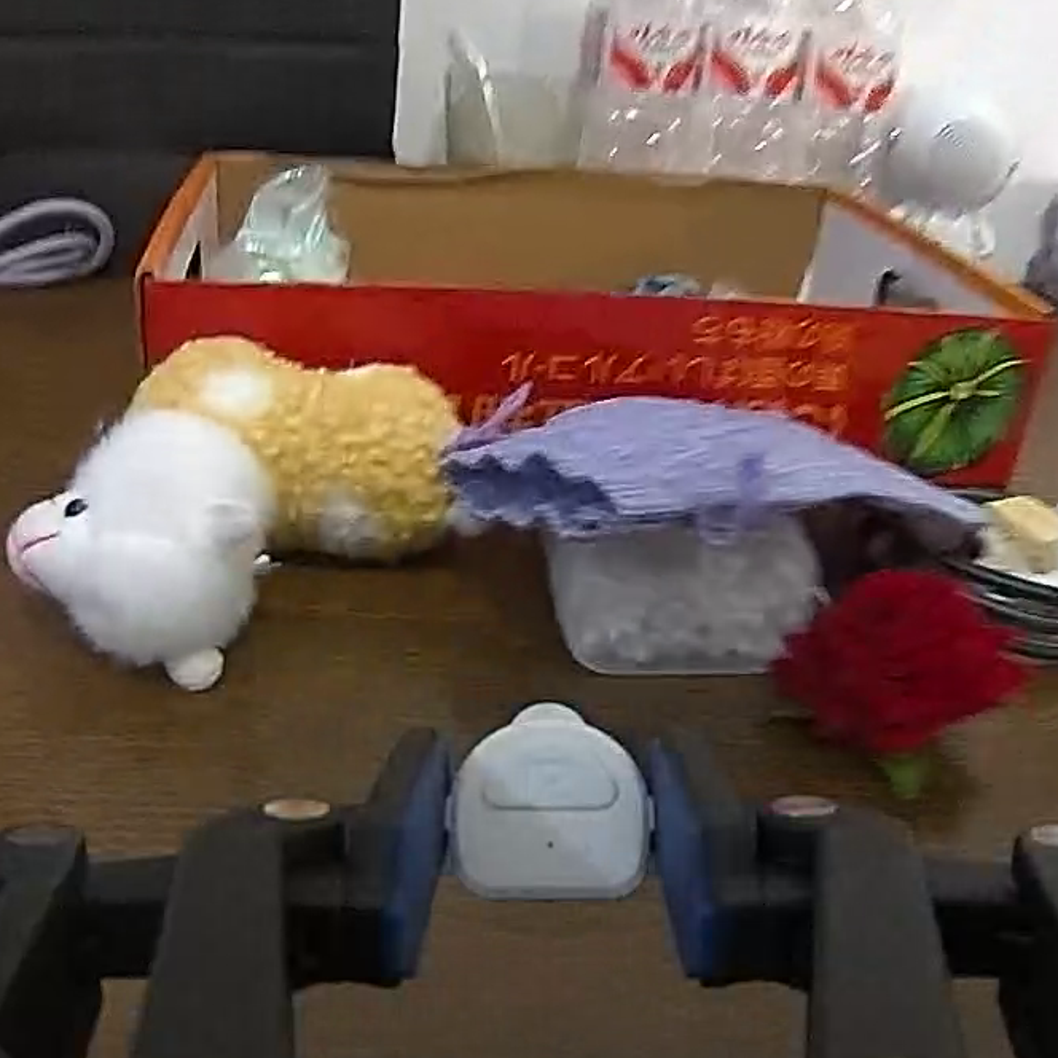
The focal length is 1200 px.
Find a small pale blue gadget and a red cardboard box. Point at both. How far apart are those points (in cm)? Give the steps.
Small pale blue gadget: at (550, 800), depth ≈ 12.6 cm
Red cardboard box: at (591, 356), depth ≈ 38.8 cm
Gap in the image plane ≈ 7.4 cm
Depth gap = 38.8 − 12.6 = 26.2 cm
Straight-line distance = √(gap in the image plane² + depth gap²) = √(7.4² + 26.2²) = 27.2 cm
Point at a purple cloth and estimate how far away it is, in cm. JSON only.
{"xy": [689, 469], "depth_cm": 27.9}
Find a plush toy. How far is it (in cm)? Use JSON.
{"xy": [225, 493], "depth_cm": 29.7}
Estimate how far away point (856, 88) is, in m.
0.67
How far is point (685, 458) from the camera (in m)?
0.28
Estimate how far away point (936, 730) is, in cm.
29.4
